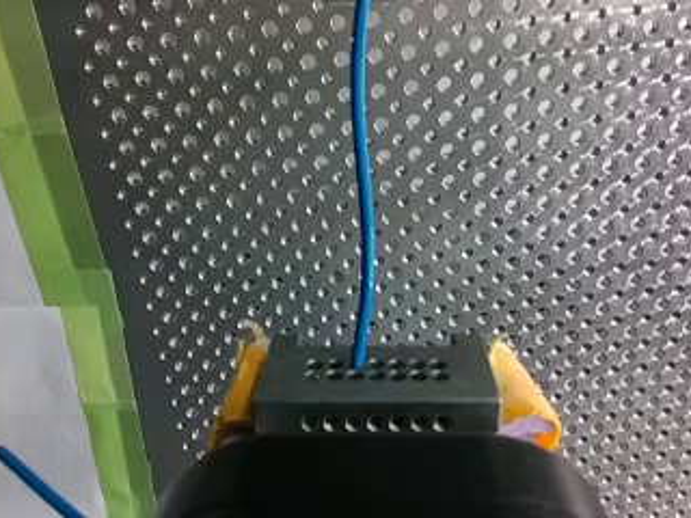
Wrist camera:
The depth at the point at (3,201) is 0.432 metres.
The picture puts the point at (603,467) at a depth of 0.496 metres.
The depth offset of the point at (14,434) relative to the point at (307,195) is 0.087 metres.
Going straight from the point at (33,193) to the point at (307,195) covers 0.177 metres.
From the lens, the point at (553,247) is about 0.431 metres away.
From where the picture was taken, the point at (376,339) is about 0.462 metres away.
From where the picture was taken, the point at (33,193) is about 0.429 metres away.
